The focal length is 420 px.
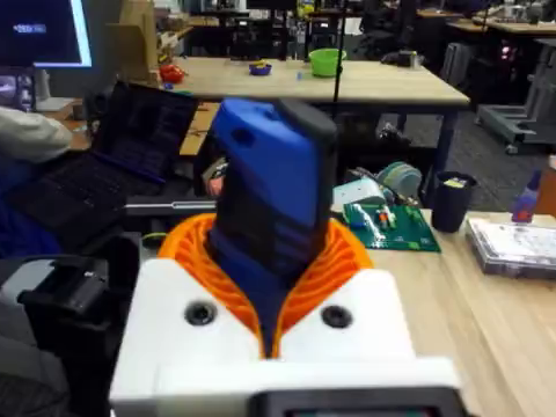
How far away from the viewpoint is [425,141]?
3.73 meters

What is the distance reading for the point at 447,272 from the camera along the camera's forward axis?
0.74 m

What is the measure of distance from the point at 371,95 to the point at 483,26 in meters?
3.11

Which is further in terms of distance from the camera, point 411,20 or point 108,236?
point 411,20

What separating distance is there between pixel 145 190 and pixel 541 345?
30.03 inches

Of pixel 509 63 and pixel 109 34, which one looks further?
pixel 509 63

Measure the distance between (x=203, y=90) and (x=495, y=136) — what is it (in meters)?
3.10

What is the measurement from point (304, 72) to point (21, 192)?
197.7 cm

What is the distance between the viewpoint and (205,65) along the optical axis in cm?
270.1

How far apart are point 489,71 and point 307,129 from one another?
5.12 meters

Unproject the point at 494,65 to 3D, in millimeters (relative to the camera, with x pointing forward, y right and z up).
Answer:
(4485, 2223, 1482)

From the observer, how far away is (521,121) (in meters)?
3.95

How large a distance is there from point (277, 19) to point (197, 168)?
12.529 ft

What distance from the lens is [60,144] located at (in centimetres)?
138.4

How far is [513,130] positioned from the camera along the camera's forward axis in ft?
12.33

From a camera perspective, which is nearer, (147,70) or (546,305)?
(546,305)

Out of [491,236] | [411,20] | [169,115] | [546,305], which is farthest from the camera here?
[411,20]

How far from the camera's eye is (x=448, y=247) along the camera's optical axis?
80.7 cm

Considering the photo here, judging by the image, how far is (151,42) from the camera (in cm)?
229.2

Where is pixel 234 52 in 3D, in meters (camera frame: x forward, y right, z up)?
(2.958, -0.309, 1.100)

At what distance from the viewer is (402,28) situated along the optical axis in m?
5.23

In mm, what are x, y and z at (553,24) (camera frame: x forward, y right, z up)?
(4172, 2619, 1758)

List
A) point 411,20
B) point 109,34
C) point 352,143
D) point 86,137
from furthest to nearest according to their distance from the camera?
point 411,20 → point 352,143 → point 109,34 → point 86,137
